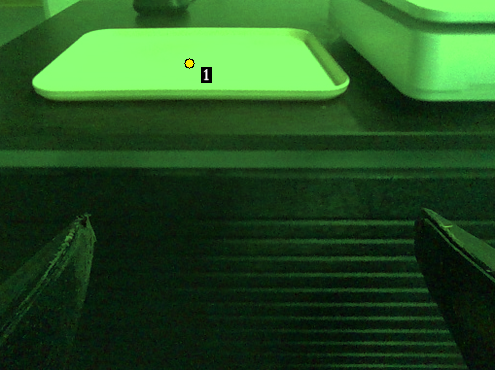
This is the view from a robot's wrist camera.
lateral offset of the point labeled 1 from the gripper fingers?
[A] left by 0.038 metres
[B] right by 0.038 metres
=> A
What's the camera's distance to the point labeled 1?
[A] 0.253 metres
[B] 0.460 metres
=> B
